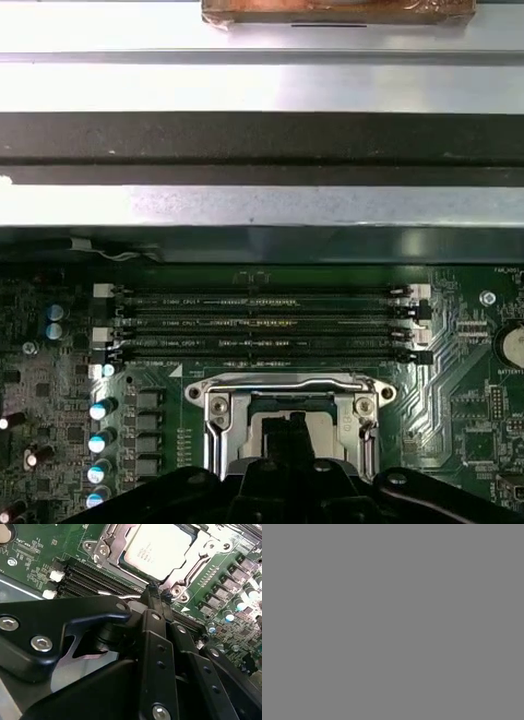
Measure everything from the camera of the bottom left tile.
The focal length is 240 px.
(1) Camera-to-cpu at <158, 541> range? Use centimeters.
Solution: 17.4 cm
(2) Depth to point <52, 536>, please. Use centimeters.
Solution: 18.6 cm
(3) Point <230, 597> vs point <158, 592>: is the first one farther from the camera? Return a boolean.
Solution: True
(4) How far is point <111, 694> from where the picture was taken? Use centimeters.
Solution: 7.1 cm
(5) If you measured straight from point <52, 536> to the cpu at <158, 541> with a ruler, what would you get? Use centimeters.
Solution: 8.4 cm
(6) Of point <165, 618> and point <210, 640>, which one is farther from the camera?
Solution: Point <210, 640>
